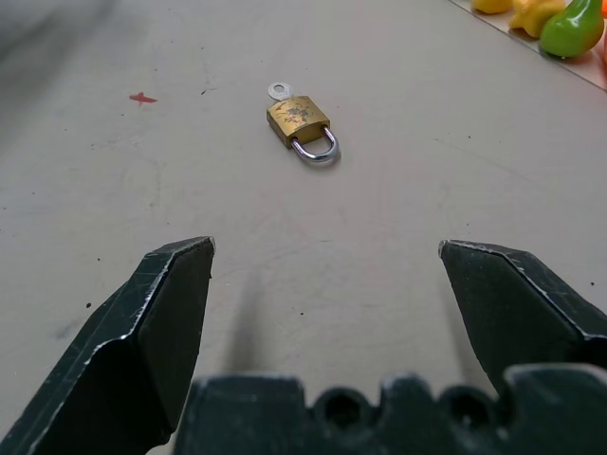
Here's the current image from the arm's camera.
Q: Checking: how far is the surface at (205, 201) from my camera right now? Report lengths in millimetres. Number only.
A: 159
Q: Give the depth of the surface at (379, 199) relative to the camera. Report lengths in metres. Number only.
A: 0.164
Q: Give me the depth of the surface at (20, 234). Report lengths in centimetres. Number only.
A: 14.3
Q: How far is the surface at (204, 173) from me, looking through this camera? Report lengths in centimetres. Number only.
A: 16.9
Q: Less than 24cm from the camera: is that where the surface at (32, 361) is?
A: yes
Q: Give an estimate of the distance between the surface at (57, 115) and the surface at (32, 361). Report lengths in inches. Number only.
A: 5.0
